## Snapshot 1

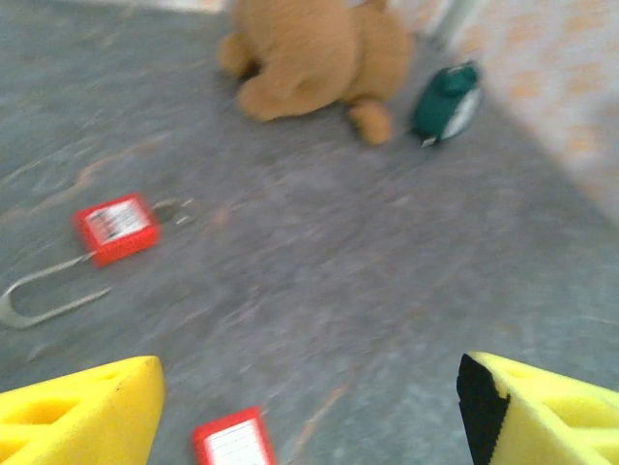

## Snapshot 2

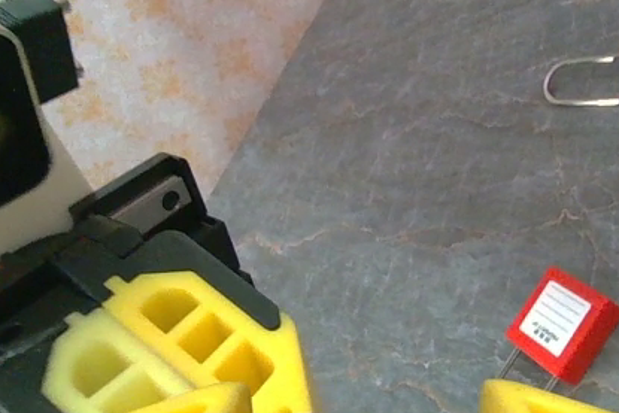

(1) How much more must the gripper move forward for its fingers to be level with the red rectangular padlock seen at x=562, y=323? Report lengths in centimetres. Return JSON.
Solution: {"result_cm": 15.8}
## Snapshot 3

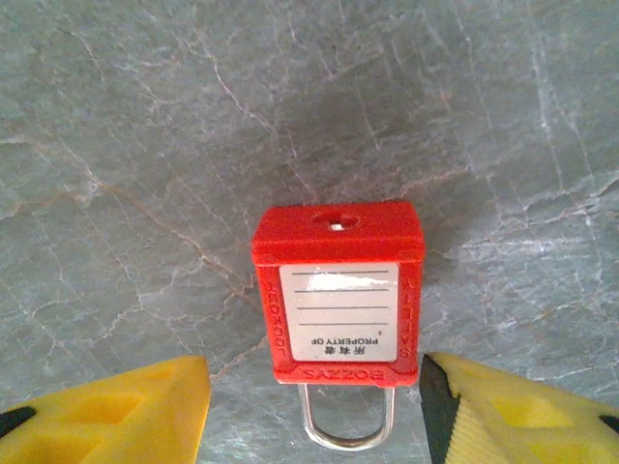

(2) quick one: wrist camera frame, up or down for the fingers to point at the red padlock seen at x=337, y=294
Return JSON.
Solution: {"result": "up"}
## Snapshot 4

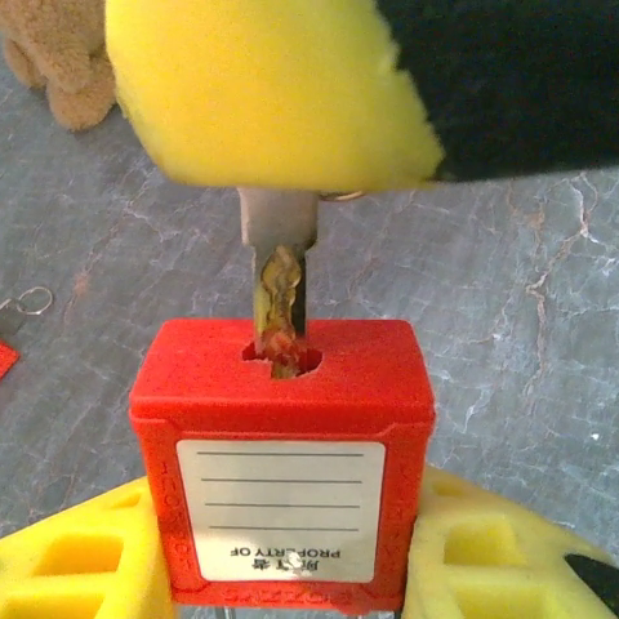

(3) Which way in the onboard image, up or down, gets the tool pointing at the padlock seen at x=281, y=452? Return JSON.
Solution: {"result": "up"}
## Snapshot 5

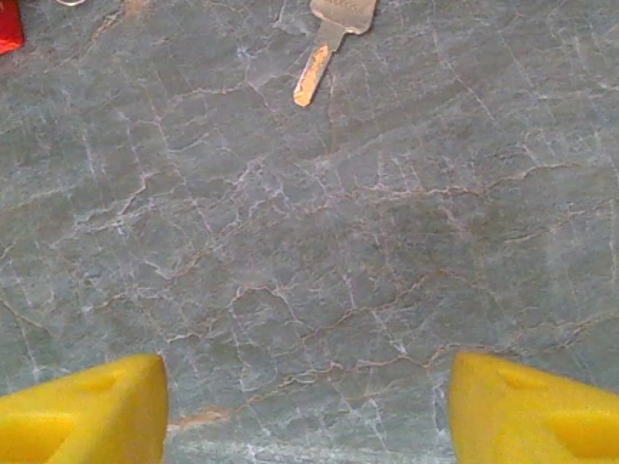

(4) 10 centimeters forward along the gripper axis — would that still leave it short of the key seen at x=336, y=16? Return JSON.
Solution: {"result": true}
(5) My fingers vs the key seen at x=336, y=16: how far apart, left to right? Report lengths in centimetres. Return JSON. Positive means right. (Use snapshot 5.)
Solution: {"right_cm": 1.0}
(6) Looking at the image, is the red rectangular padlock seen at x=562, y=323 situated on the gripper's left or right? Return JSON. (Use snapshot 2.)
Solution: {"result": "right"}
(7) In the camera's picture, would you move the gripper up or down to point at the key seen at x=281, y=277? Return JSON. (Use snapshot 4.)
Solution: {"result": "up"}
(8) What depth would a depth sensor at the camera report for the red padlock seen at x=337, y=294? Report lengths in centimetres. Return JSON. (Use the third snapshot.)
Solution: {"result_cm": 8.9}
